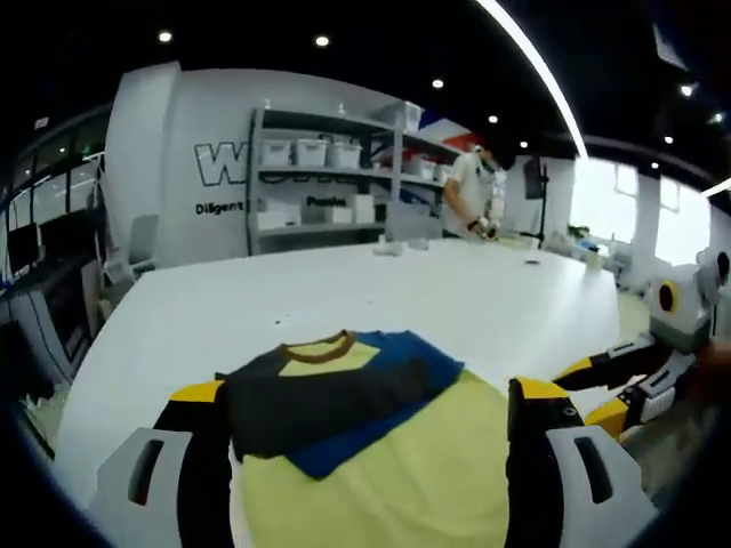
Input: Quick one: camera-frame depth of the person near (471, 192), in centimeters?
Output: Around 159.8 centimetres.
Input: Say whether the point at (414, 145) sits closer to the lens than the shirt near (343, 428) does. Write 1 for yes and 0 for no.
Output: 0
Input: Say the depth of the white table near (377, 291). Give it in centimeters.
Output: The camera is 65.7 centimetres from the white table near (377, 291).
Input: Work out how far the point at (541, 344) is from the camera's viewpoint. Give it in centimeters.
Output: The camera is 40.1 centimetres from the point at (541, 344).
